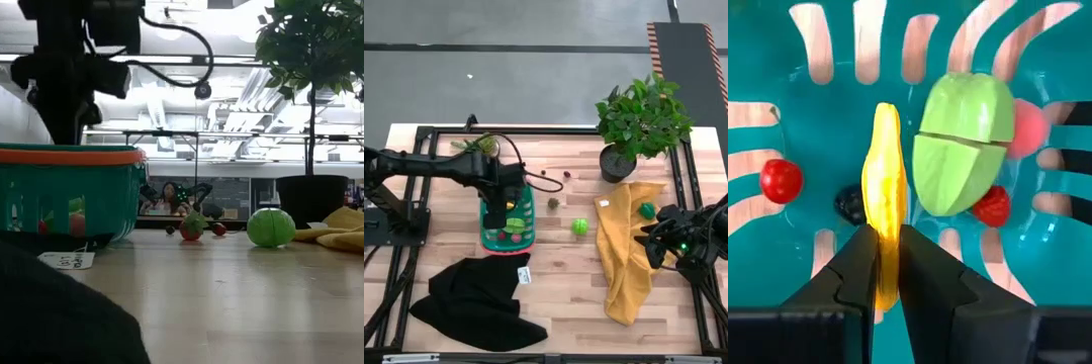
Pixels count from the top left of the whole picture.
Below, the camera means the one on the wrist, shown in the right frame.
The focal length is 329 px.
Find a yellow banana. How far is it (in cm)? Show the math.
Position in the image: (886, 182)
Edges: (884, 102), (884, 311)
Apparent size = 311 − 102 = 209 px
Actual size ≈ 7.1 cm
Depth = focal length × actual size ÷ apparent size = 329 × 7.1 ÷ 209 = 11.2 cm
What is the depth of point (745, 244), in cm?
17.8
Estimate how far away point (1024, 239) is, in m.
0.206
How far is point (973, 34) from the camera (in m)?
0.171
